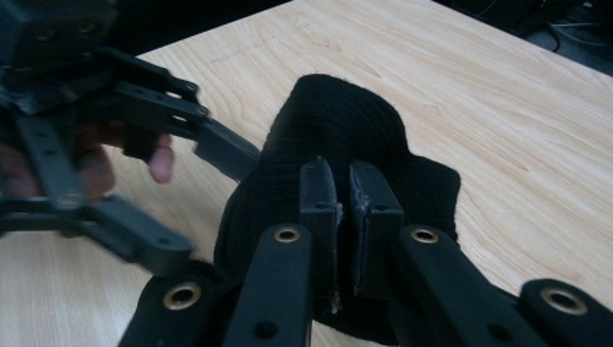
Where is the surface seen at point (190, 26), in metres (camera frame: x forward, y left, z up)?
(0.523, 0.194, 0.245)

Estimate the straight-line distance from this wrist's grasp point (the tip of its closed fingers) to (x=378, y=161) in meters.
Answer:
0.020

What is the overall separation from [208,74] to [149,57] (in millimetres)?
100

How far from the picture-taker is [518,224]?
0.240 m

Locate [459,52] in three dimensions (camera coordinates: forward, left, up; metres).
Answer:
(0.389, -0.191, 0.150)

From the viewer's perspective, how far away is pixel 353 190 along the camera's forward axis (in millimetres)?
89

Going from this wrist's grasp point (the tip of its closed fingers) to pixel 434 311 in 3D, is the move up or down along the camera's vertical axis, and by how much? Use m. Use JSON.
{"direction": "down", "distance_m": 0.018}

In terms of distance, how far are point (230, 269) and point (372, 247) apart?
0.049 m

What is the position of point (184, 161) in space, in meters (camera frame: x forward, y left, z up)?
(0.295, 0.114, 0.011)

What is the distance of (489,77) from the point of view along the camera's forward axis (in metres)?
0.355

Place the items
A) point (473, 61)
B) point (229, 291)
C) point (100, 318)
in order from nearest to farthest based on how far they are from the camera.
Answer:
point (229, 291)
point (100, 318)
point (473, 61)

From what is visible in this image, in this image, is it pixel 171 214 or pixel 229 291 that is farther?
pixel 171 214

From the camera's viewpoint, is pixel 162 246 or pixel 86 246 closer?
pixel 162 246

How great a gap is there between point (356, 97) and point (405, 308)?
2.79 inches

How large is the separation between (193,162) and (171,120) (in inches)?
5.08

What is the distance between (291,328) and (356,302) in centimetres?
4.6

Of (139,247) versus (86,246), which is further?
(86,246)

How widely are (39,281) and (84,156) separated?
0.122 m

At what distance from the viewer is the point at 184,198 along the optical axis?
268mm

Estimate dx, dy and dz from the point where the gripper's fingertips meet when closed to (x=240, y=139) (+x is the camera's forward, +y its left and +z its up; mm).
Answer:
(67, 46, 26)

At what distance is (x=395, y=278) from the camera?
0.074 m

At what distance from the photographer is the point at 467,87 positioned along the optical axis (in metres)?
0.346

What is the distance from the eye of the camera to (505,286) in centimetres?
21.1

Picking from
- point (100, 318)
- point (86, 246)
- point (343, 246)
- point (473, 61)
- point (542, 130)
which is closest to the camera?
point (343, 246)

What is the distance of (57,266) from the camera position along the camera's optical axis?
23.4 centimetres

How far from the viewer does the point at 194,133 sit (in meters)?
0.176

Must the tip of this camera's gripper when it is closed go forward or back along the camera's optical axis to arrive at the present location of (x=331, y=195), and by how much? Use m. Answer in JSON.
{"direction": "back", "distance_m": 0.031}
